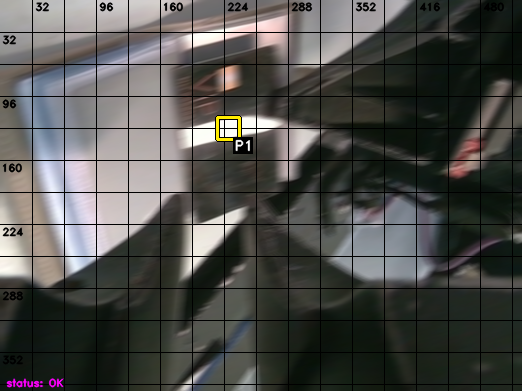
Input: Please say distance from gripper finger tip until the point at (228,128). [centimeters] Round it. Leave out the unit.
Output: 7
